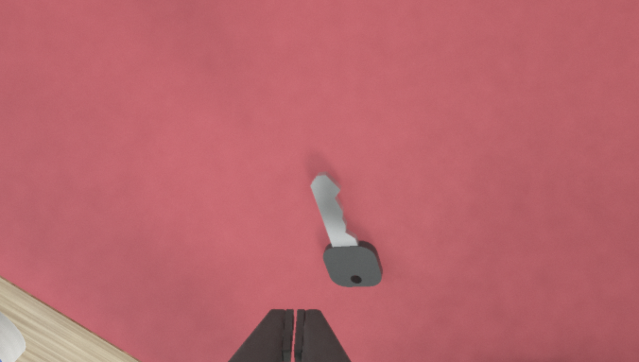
### How far away does the surface at (73,150) sit from the point where this was shot? Round it. Tell me briefly.
Around 0.15 m.

### which of the surface at (597,128) and the key at (344,242) does the camera see from farther away
Tell me briefly.
the key at (344,242)

### Estimate the real-world distance between the key at (344,242) and the surface at (478,305). Round it. Tell me briefly.
0.05 m

### Camera-wise, the surface at (65,308) or the surface at (28,104), which is closer? Tell me briefly.
That would be the surface at (28,104).

### Say how far the surface at (65,308) is from the surface at (73,150). Round it. Tell me briefly.
I'd say 0.11 m.

### Could you estimate how far the surface at (534,241) is from the camera? Round it. Tell me briefly.
Maybe 0.12 m.

